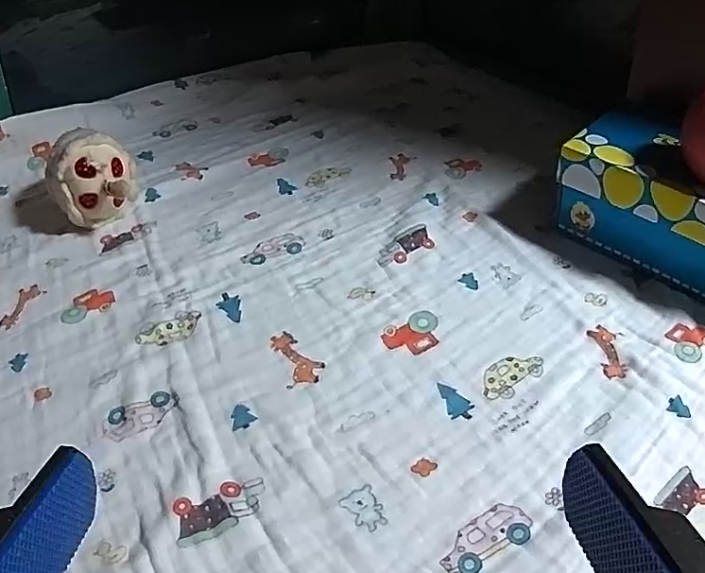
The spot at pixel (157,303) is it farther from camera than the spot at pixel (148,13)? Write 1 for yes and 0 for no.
0
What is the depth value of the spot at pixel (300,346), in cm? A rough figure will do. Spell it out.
Thirty-nine centimetres
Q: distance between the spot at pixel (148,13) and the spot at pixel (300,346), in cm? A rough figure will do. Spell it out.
Fifty-one centimetres
